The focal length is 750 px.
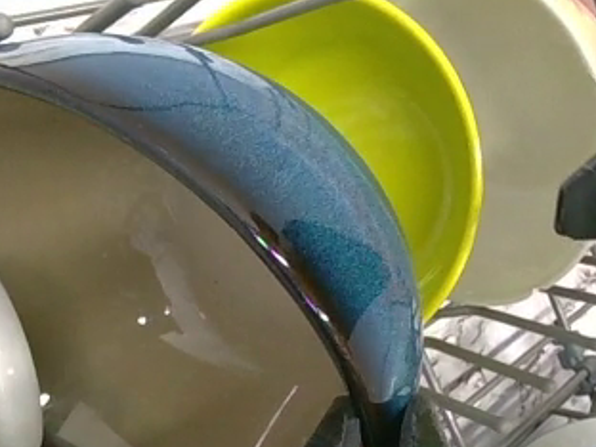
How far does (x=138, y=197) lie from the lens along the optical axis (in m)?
0.18

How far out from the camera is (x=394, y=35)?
0.729ft

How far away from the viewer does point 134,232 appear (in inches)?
7.19

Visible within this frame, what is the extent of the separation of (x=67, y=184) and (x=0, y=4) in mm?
138

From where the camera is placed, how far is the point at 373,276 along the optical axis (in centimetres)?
12.8

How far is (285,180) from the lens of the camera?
0.399 feet

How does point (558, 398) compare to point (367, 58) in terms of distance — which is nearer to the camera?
point (367, 58)

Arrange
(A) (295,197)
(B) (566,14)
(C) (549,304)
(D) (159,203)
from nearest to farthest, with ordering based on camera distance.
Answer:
(A) (295,197)
(D) (159,203)
(B) (566,14)
(C) (549,304)

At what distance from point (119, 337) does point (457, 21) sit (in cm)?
14.3

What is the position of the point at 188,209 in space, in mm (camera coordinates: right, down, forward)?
(-24, -3, 176)

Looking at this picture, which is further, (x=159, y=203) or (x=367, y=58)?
(x=367, y=58)

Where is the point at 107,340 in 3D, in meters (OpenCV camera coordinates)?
(-0.046, 0.029, 0.191)

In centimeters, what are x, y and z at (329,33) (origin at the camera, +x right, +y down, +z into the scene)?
(1.0, -5.6, 23.5)

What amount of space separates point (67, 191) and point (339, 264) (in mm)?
76

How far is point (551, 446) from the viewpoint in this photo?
0.27 m

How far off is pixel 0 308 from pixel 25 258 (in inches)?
1.24

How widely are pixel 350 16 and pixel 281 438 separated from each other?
123mm

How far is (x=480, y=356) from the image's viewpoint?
1.170ft

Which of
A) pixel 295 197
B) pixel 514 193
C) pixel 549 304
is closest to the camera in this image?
pixel 295 197

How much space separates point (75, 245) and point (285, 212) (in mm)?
80

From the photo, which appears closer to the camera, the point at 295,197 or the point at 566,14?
the point at 295,197

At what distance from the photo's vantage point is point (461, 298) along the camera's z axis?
0.27 m

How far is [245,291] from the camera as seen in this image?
7.12 inches
